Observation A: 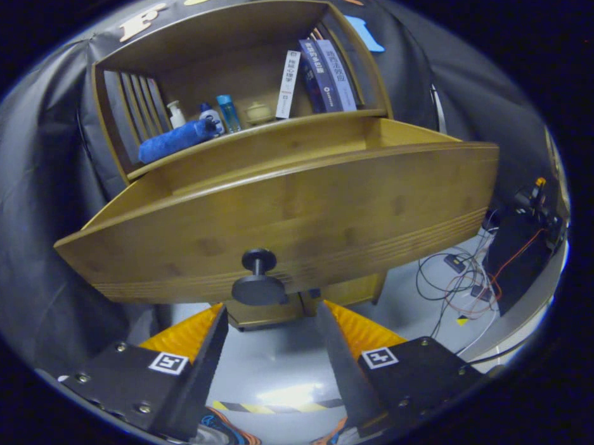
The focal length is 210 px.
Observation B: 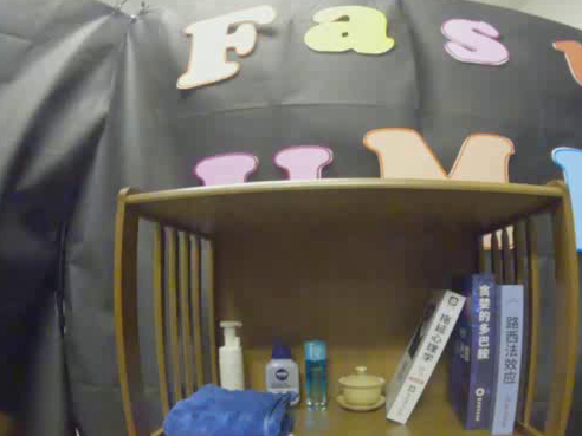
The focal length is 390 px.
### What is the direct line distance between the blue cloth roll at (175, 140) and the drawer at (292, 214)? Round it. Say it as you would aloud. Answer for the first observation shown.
thirty-six centimetres

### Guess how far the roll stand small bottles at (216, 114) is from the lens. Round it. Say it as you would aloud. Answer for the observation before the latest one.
fifty centimetres

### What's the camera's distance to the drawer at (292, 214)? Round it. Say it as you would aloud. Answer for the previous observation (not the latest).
thirteen centimetres

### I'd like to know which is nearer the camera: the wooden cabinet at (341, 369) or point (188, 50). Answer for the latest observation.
the wooden cabinet at (341, 369)

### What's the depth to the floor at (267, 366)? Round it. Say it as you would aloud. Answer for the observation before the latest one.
thirty-three centimetres

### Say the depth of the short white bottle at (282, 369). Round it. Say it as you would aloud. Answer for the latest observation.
sixty-four centimetres

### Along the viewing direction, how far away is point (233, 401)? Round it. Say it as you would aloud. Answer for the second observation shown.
fifty centimetres

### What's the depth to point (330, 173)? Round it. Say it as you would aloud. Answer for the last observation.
eighty-five centimetres

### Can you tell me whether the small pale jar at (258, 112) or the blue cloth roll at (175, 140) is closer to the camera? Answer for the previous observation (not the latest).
the blue cloth roll

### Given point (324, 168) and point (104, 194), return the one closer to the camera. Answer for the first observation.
point (324, 168)

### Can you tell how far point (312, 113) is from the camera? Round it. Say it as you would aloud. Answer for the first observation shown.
sixty centimetres

